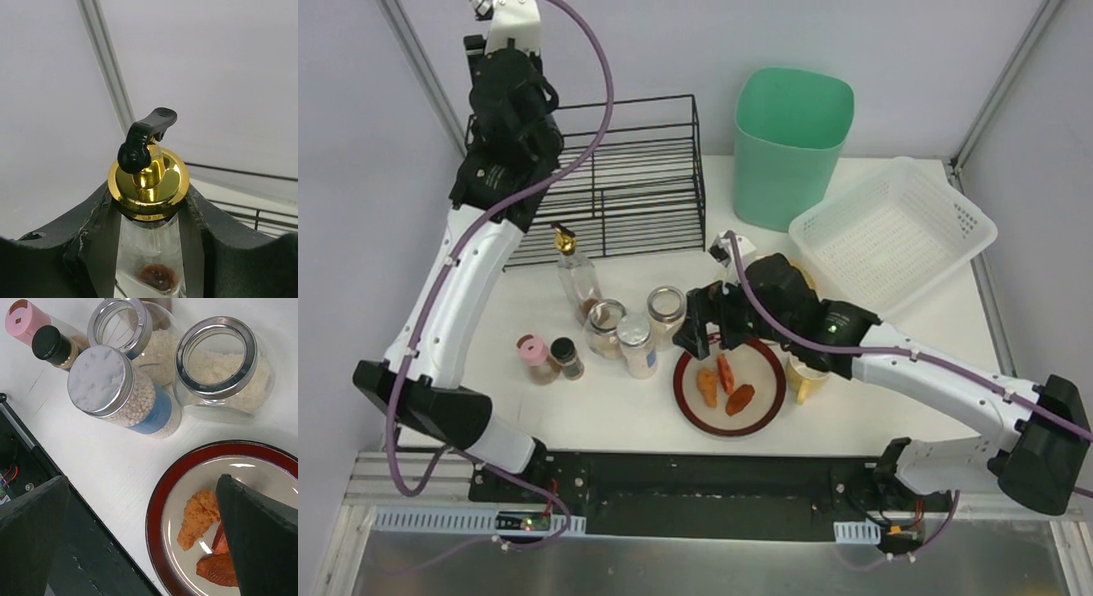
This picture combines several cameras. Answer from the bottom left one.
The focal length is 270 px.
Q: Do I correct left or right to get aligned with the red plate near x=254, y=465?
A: Right
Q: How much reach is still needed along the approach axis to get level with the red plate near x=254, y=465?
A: Around 3.6 inches
